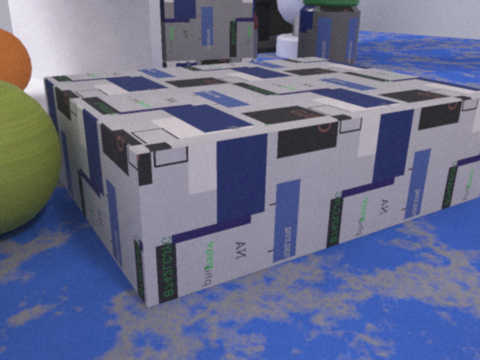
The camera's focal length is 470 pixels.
Pixel 120,310 is at a depth of 17 cm.
The distance from the box at 256,162 to pixel 120,310 is 7 cm.
In this image, the depth of the box at 256,162 is roughly 18 cm.
From the lens, pixel 443,182 is about 25 cm away.
A string stretched from pixel 443,182 to pixel 261,92 would measure 11 cm.
